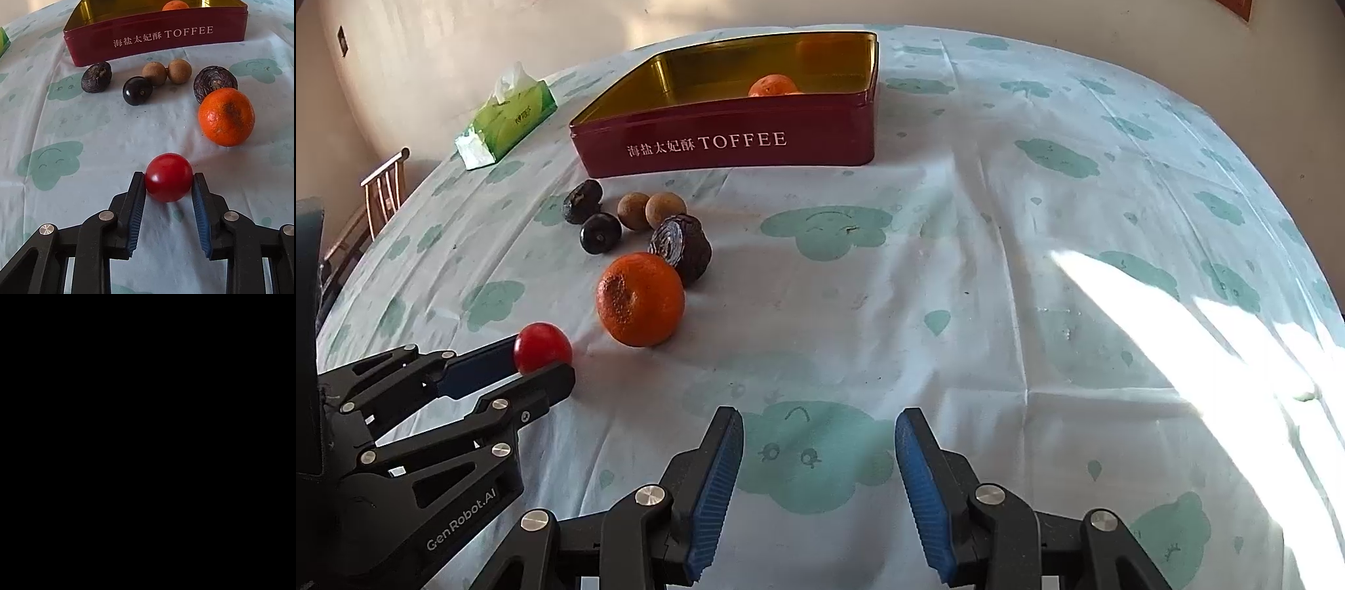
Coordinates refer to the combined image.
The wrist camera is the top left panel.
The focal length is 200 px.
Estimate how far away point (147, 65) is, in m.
0.18
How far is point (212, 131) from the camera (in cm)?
13.0
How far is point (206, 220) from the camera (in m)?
0.07
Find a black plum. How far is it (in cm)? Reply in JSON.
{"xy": [138, 91], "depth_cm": 16.7}
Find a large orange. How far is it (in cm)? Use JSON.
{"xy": [227, 117], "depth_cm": 12.5}
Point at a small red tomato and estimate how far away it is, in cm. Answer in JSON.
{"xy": [169, 177], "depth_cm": 10.5}
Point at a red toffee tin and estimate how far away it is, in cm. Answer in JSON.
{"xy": [160, 39], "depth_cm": 22.2}
